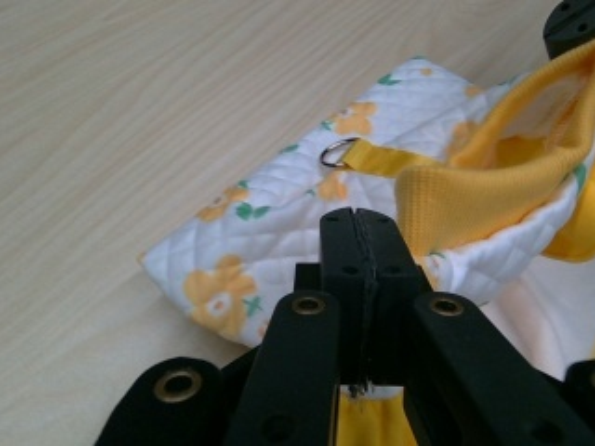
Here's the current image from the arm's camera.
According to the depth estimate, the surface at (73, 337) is 17.4 cm from the camera.
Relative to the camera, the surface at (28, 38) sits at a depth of 26.8 cm.
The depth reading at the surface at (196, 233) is 16.3 cm.
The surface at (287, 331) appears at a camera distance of 6.6 cm.
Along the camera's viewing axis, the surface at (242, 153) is 22.6 cm out.
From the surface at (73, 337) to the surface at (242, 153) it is 12.0 cm.
